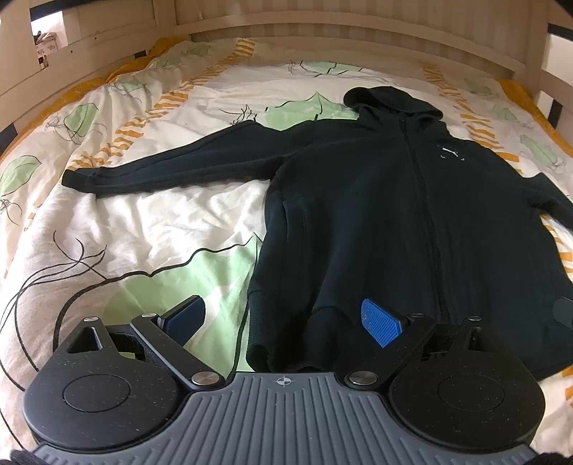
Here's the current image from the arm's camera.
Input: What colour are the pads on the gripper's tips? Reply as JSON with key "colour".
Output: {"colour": "blue"}
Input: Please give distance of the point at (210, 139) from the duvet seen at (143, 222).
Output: 193 millimeters.
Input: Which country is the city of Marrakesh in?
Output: Marrakesh is in Morocco.
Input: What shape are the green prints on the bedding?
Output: They are leaf-shaped.
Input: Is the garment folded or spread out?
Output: Spread out
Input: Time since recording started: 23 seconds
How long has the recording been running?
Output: 23 seconds
